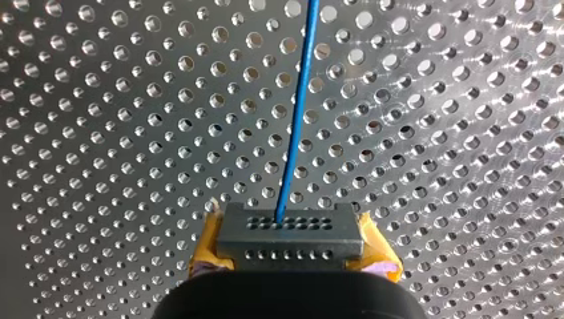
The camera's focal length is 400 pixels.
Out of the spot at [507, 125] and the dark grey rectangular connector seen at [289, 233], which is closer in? the dark grey rectangular connector seen at [289, 233]
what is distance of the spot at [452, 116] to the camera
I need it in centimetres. 24.2 centimetres
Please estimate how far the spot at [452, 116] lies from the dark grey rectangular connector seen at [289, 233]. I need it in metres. 0.168 metres
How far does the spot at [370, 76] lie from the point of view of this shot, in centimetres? 23.9 centimetres
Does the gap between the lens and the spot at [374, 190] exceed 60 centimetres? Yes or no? no
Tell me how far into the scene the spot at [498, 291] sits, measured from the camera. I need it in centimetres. 29.9 centimetres
